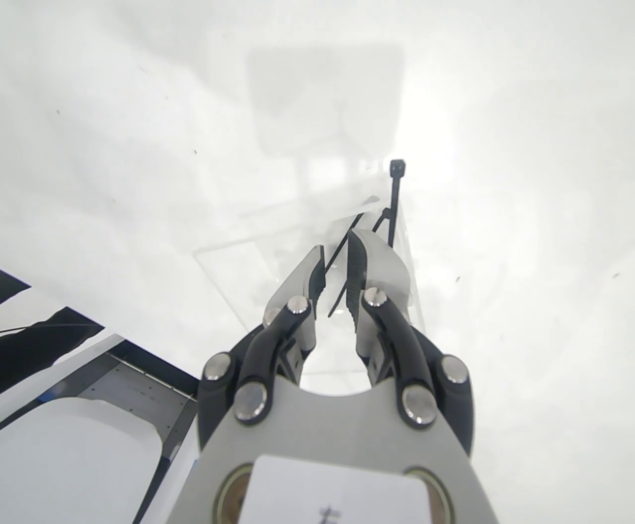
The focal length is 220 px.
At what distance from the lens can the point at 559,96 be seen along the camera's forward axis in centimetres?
8.7

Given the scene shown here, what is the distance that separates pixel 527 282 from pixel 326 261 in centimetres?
11.8

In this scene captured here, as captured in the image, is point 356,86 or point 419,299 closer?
point 356,86

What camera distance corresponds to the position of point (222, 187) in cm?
12.7

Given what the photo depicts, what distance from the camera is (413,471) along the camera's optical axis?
0.049 metres

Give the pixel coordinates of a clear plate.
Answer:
[238,264]

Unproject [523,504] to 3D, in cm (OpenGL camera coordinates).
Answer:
(23.1, -32.0, -26.9)

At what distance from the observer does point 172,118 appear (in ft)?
0.369

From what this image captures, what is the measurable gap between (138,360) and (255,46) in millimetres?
671

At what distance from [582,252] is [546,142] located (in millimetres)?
64

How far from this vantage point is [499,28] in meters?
0.081

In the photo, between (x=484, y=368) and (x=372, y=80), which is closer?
(x=372, y=80)

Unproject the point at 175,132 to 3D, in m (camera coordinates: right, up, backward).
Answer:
(-0.084, 0.059, -0.115)

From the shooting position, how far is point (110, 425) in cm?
23.6

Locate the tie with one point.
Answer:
(393,199)

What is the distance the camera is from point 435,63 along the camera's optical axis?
0.289 feet

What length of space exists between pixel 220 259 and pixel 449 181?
149 millimetres

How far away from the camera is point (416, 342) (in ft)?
0.244
